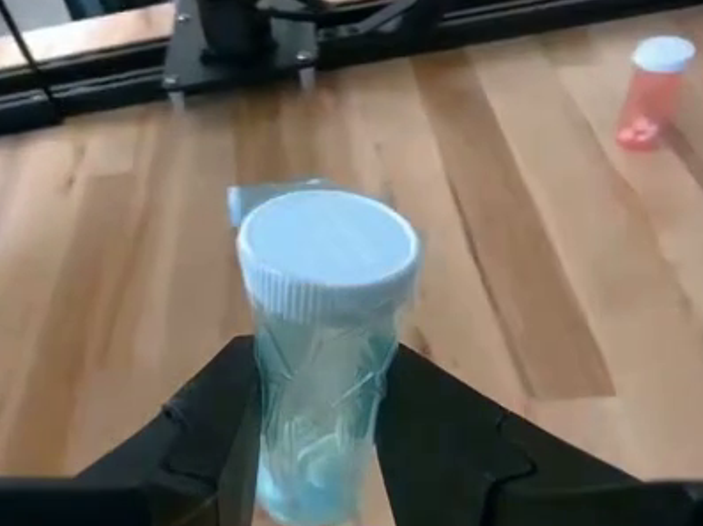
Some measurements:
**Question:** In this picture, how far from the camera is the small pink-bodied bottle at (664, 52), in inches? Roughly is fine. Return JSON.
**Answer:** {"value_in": 12}

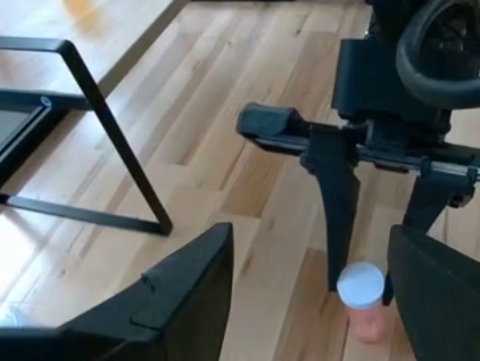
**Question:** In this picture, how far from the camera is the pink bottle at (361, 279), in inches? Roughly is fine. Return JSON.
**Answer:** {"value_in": 9}

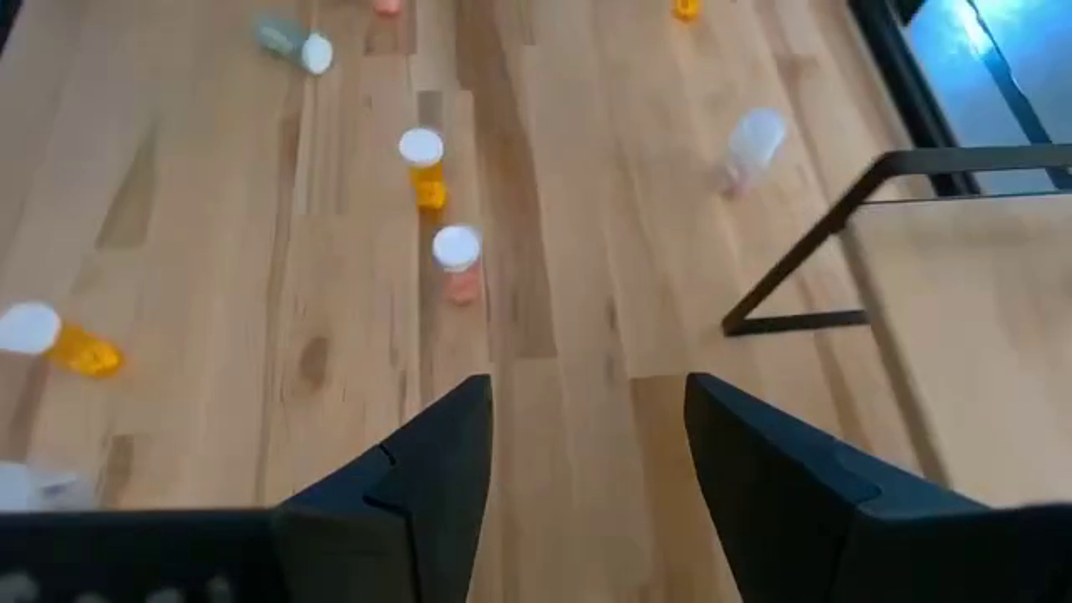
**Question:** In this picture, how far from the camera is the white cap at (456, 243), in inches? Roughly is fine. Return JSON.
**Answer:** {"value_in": 12}

